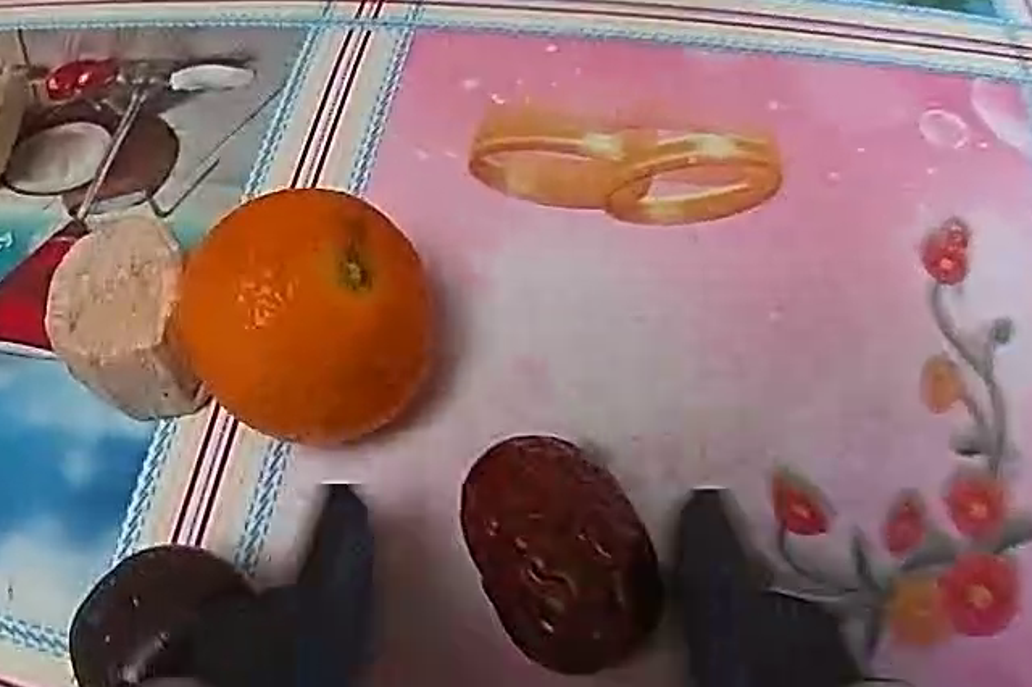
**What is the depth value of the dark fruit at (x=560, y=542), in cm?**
11.7 cm.

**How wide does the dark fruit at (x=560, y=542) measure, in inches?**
0.8 in.

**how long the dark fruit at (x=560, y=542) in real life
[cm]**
3.1 cm.

